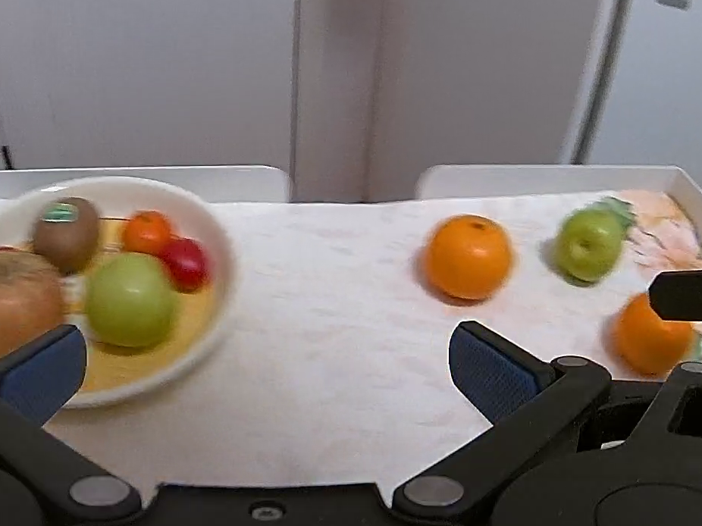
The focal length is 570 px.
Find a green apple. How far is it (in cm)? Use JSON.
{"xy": [130, 295], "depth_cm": 28.9}
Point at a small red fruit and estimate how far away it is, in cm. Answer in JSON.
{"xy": [184, 258], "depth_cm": 34.7}
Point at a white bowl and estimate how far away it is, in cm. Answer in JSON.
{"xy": [117, 196], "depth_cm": 40.2}
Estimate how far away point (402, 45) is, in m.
1.051
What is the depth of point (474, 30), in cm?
70.7
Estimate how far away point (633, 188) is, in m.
0.440
